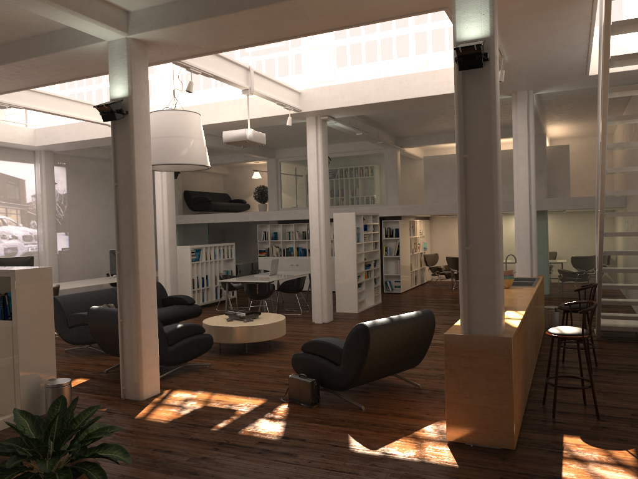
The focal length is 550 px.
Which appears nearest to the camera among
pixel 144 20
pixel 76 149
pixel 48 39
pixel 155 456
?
pixel 155 456

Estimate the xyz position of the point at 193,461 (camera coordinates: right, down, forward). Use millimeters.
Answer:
(-1268, 2244, 5582)

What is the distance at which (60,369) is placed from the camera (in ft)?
31.5

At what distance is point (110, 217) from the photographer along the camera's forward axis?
20205 mm

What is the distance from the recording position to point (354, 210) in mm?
18841

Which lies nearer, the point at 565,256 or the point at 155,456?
the point at 155,456

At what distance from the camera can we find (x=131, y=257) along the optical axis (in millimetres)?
7629

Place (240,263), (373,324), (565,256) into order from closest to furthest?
1. (373,324)
2. (565,256)
3. (240,263)

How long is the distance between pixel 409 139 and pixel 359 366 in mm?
13281

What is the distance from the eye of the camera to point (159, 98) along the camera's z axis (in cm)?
1576

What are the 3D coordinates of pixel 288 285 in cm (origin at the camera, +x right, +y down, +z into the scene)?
(-83, 125, 1485)

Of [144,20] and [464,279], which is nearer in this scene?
[464,279]

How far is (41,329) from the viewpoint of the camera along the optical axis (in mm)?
7192

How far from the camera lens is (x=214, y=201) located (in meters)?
24.9

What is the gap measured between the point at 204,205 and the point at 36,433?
1889cm

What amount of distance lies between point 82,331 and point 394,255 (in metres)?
11.0

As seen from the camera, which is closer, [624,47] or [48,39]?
[48,39]

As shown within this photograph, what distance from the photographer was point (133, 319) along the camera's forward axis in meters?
7.65

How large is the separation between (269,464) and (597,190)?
25.1 feet

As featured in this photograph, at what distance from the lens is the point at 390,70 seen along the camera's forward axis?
42.3ft

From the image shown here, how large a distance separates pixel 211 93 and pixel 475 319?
11.4 m

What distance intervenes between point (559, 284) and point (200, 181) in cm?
1576

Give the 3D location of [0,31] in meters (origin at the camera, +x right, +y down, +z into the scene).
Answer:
(-4.65, -3.04, 8.08)
